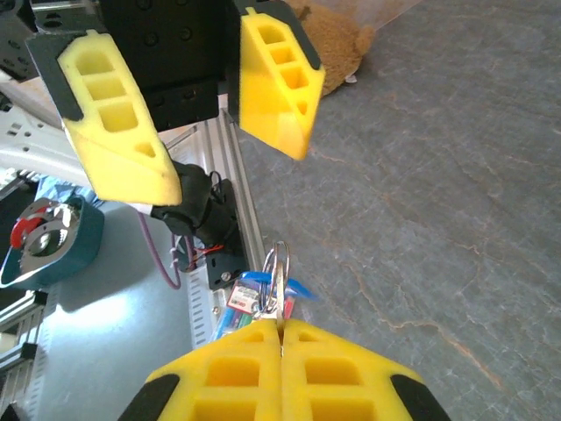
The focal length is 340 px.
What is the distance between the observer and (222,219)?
52.0 cm

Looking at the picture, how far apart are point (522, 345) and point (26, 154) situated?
1.789ft

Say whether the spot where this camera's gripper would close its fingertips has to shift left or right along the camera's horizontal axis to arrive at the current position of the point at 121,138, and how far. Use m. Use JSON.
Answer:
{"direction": "left", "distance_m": 0.052}

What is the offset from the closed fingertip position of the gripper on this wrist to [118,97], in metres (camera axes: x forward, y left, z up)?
(0.019, 0.055, 0.071)

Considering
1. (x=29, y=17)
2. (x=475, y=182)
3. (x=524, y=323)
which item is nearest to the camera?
(x=29, y=17)

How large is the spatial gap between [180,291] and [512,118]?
0.530 meters

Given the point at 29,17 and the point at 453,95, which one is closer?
the point at 29,17

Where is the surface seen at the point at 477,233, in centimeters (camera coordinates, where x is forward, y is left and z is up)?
(37.6, -21.3, -2.9)

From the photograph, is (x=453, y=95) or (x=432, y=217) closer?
(x=432, y=217)

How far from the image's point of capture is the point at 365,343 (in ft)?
1.241

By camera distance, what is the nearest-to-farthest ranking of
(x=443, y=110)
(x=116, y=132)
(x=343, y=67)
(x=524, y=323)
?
(x=116, y=132) < (x=524, y=323) < (x=443, y=110) < (x=343, y=67)

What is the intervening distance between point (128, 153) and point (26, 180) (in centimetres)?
131.2

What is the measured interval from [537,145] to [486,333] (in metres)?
0.224

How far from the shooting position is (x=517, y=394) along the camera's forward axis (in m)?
0.297

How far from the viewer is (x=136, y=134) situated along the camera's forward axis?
0.109m

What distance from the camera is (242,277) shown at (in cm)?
47.4

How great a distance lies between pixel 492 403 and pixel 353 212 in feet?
0.825

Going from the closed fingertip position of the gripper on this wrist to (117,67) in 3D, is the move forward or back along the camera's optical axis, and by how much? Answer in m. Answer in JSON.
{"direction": "forward", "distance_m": 0.023}

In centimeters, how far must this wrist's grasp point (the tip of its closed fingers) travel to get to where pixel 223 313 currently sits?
40.5

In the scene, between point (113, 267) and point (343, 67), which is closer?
point (343, 67)

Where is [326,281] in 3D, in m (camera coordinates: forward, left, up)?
(0.436, -0.054, -0.095)

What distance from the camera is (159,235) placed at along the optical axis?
646 mm

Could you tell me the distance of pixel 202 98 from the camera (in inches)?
7.17

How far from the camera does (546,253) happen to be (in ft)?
1.102

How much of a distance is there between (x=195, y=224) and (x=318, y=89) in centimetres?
36.3

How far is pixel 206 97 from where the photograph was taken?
0.183 m

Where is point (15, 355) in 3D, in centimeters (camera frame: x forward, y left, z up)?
(63.5, 50.2, -27.6)
